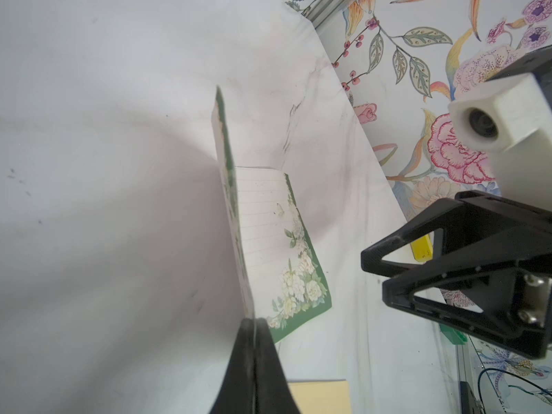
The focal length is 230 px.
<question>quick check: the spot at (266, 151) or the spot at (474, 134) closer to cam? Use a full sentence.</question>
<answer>Between the spot at (266, 151) and the spot at (474, 134), the one that comes first in depth is the spot at (474, 134).</answer>
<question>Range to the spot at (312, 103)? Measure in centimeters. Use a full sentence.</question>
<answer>In camera coordinates, the spot at (312, 103) has a depth of 37 centimeters.</answer>
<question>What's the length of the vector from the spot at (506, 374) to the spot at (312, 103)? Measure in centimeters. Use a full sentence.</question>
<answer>Going straight from the spot at (506, 374) to the spot at (312, 103) covers 74 centimeters.</answer>
